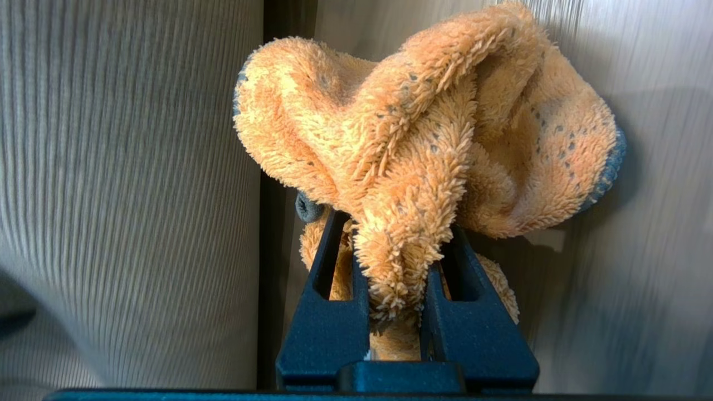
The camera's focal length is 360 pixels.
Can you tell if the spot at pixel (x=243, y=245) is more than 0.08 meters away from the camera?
yes
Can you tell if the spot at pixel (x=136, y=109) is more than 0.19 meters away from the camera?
no
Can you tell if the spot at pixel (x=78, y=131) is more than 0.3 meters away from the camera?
no
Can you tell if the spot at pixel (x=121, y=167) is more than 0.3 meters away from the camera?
no
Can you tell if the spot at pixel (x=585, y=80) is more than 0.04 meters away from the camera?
yes
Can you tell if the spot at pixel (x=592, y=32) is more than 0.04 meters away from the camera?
yes
